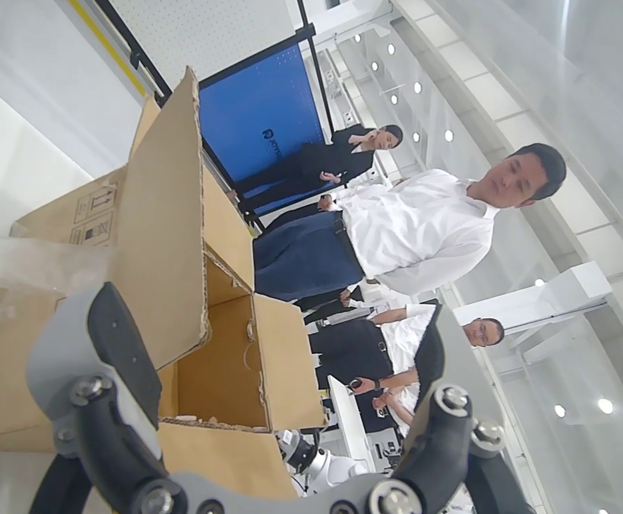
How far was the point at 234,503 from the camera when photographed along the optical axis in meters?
0.05

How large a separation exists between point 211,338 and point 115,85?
78.06 inches

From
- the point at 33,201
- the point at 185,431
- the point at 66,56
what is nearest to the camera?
the point at 185,431

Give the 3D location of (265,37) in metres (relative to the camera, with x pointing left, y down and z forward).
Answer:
(0.297, -1.394, 2.103)

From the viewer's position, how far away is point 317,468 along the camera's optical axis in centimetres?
58.9

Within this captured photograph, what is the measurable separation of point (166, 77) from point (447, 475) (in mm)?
2562

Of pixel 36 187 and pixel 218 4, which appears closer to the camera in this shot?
pixel 36 187

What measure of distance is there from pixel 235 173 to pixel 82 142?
1.54 meters

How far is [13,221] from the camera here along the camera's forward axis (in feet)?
1.04

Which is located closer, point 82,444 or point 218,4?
point 82,444

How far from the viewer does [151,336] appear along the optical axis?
0.525ft

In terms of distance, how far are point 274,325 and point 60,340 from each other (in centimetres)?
48.2

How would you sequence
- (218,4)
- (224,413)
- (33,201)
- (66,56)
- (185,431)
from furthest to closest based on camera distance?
(218,4) → (66,56) → (224,413) → (33,201) → (185,431)

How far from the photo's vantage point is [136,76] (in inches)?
78.38

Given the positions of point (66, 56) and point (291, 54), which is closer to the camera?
point (66, 56)

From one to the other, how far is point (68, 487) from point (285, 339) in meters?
0.49

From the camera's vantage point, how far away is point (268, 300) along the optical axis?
567mm

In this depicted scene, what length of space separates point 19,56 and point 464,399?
1.84m

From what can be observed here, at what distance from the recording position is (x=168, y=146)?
229mm

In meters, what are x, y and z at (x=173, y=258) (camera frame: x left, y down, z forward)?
(0.077, 0.000, 0.172)

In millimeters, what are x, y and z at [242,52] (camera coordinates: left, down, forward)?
(448, -1327, 2125)

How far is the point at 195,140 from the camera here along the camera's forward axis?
20.2 centimetres

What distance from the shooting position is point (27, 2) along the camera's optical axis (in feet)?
4.27
